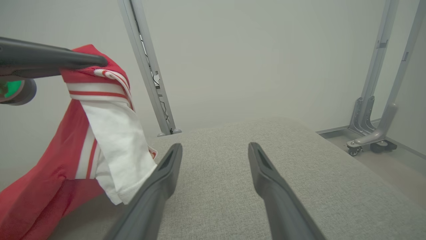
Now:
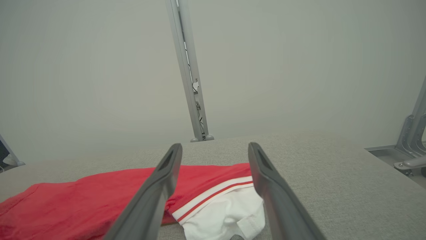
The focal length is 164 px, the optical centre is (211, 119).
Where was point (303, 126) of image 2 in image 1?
[265, 113]
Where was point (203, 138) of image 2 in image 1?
[171, 132]
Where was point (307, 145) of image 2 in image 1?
[262, 131]
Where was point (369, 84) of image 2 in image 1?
[322, 71]
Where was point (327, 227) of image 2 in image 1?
hidden
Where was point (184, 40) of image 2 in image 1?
[139, 33]
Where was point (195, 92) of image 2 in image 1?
[157, 86]
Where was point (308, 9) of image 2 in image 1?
out of view
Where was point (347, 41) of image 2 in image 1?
[301, 31]
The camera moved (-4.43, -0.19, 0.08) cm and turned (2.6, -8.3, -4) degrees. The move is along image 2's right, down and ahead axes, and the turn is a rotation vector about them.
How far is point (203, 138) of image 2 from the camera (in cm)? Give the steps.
Same point in image 1: (171, 132)
Lens distortion: small
With the camera's turn undone = (171, 132) rotated by (-2.6, 8.3, 4) degrees = (194, 137)
Disparity in x = 194 − 203 = -9 px, too small to triangulate
Estimated depth ≈ 76.9 cm
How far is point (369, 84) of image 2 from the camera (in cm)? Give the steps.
Same point in image 1: (322, 71)
Lens distortion: too large to triangulate
Estimated depth ≈ 63.5 cm
